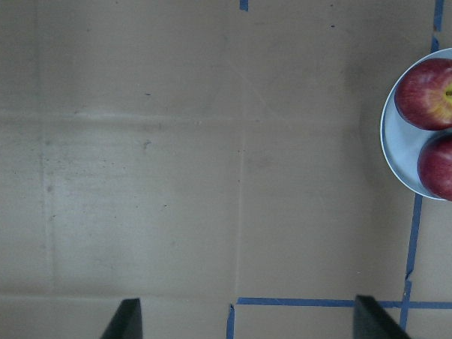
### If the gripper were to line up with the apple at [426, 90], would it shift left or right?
right

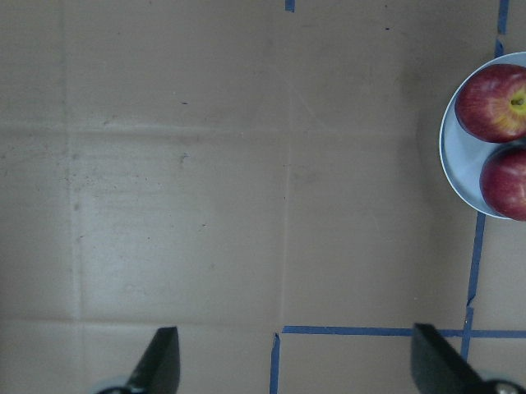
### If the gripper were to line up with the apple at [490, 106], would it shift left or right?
right

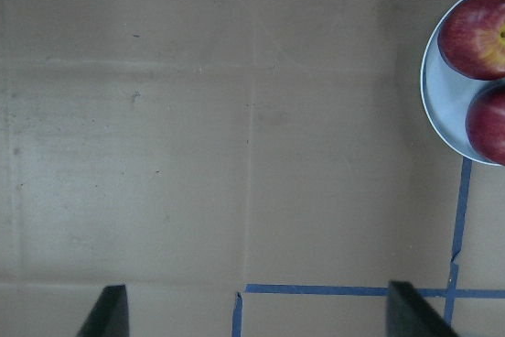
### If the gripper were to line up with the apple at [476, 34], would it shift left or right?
right

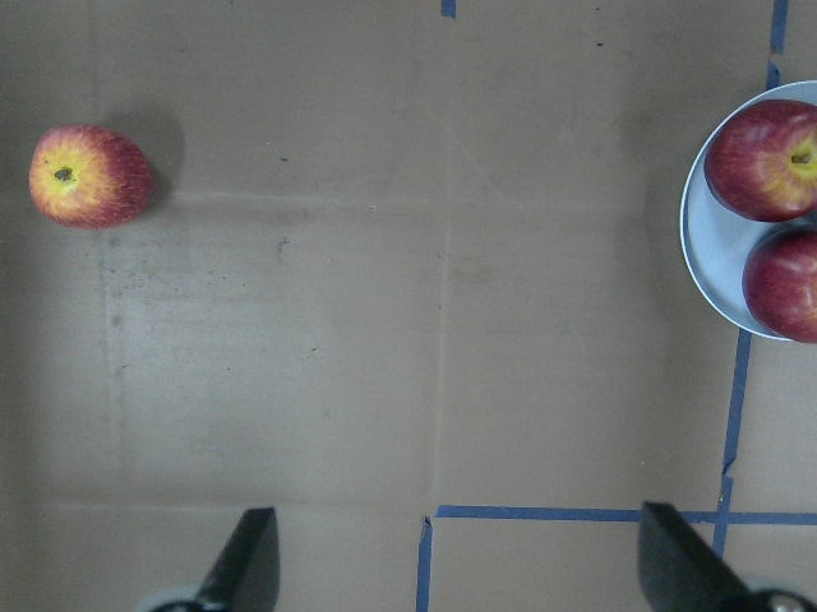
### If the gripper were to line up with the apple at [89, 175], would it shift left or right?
left

